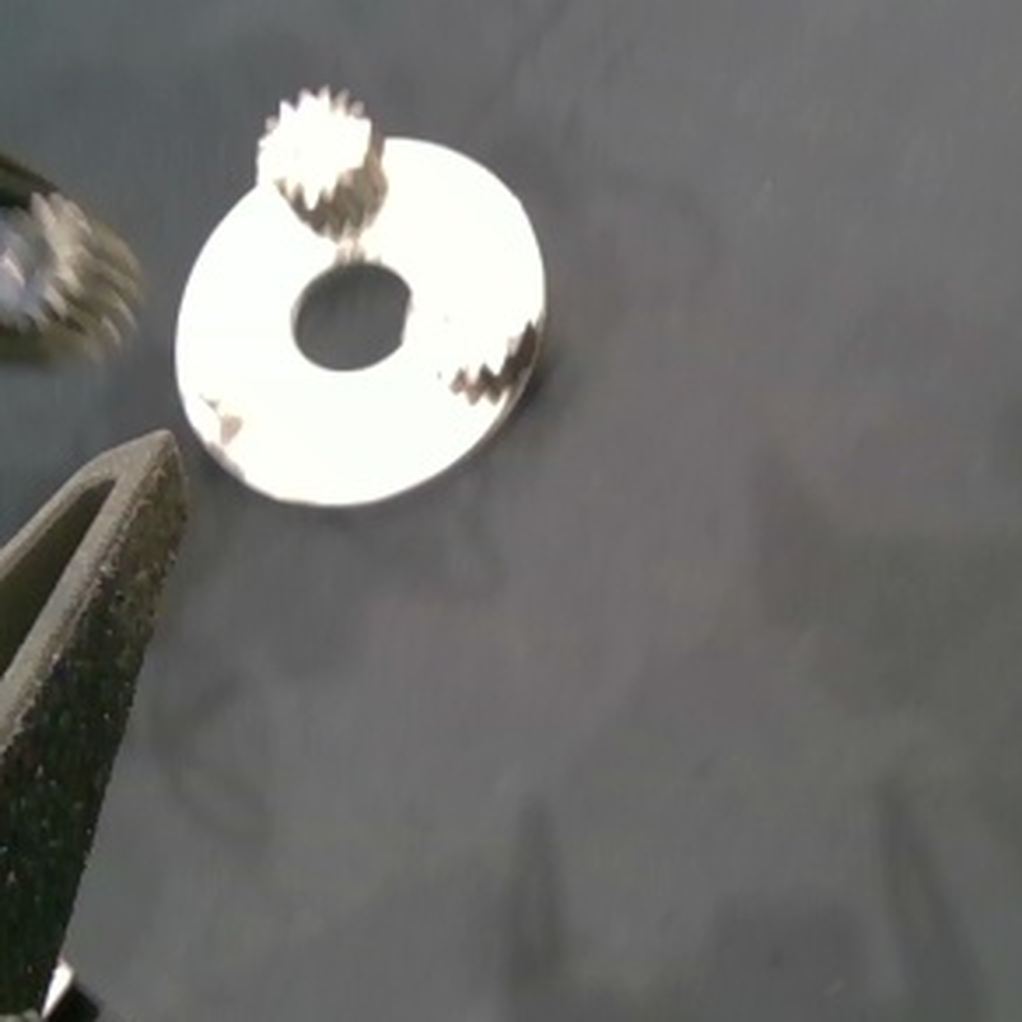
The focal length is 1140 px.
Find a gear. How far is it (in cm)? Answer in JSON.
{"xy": [320, 138], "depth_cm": 39.4}
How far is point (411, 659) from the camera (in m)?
0.378
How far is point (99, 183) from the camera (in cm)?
46.0
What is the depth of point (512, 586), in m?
0.377
